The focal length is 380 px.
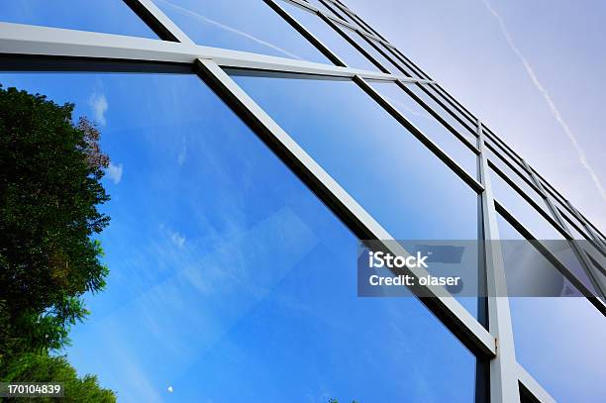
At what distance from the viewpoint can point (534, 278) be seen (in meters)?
2.98

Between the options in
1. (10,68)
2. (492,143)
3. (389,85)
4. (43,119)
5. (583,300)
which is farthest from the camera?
(492,143)

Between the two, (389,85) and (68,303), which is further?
(389,85)

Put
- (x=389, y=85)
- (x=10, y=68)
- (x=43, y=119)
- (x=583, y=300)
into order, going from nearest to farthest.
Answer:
(x=10, y=68), (x=43, y=119), (x=583, y=300), (x=389, y=85)

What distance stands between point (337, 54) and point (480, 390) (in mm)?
4202

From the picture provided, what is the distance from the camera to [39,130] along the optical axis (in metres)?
1.54

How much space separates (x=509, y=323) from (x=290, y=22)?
13.4 feet

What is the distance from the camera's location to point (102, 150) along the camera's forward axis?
1582 millimetres

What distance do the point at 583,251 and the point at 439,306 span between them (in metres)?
5.32

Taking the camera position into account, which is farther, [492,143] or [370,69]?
[492,143]

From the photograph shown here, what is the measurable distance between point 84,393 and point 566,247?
18.9 feet

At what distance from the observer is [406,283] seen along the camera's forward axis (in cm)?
158

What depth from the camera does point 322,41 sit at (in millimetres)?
4941

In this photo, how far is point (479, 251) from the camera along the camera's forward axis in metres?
2.50

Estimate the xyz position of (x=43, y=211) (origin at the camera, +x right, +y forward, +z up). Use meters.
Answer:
(-1.04, 1.51, -0.04)

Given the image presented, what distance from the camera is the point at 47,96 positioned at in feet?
4.78

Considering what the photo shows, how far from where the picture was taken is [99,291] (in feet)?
4.62

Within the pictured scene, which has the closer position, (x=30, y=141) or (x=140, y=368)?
(x=140, y=368)

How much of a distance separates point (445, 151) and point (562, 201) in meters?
7.08

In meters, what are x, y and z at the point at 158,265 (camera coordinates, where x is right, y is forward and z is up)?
(-0.56, 1.47, -0.25)

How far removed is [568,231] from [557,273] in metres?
2.95

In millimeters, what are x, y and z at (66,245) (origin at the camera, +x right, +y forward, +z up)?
(-1007, 1602, -186)

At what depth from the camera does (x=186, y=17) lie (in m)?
2.49
